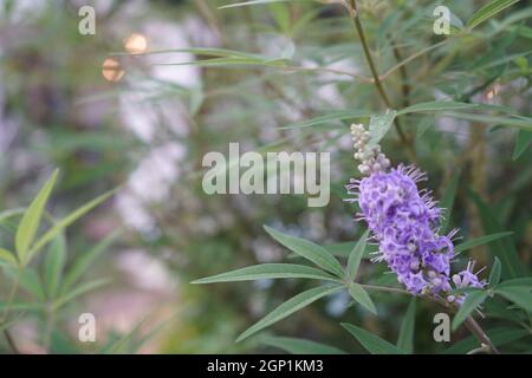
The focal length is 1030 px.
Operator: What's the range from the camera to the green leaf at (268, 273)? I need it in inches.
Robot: about 22.1 in
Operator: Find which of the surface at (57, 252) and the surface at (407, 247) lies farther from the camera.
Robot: the surface at (57, 252)
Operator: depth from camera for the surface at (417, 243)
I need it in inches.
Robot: about 21.2 in
